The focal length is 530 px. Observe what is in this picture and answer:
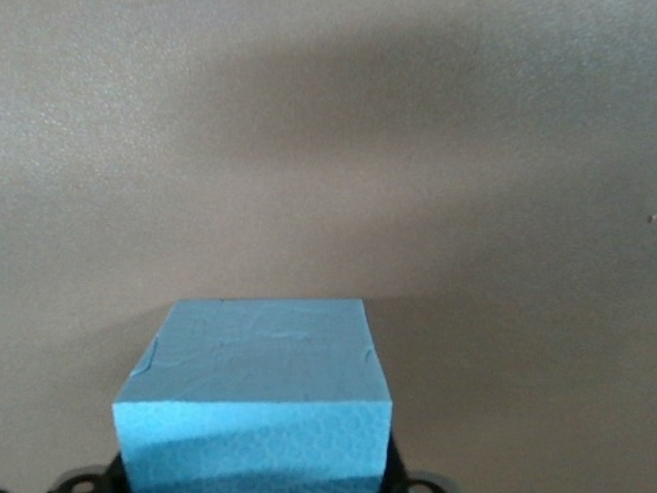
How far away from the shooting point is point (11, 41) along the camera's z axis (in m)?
0.141

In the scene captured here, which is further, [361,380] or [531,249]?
[531,249]

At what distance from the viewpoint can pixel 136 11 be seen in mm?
141

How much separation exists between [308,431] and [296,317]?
44 mm

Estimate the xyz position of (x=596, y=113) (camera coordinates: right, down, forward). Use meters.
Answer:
(0.076, -0.038, 0.155)

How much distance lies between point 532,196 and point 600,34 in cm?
4.7

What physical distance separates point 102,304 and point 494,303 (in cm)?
12.4

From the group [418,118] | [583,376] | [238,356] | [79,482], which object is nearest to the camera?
[79,482]

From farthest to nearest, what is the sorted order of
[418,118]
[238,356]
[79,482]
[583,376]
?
[583,376]
[418,118]
[238,356]
[79,482]

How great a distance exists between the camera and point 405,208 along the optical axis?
159mm

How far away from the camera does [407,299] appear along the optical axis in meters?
0.167

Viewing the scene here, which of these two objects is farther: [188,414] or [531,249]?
[531,249]

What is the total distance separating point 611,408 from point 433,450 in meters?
0.061

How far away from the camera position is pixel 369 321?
0.551 ft

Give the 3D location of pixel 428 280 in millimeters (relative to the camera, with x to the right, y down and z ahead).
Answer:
(31, 11, 165)

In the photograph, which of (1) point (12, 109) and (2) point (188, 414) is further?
(1) point (12, 109)

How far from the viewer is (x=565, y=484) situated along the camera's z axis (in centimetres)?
18.7

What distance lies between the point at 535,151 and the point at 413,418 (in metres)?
0.094

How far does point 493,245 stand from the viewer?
163mm

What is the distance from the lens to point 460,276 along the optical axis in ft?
0.543

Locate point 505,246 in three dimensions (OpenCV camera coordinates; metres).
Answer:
(0.054, 0.000, 0.164)

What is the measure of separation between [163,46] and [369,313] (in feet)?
0.324

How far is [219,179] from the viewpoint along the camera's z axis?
6.07 inches
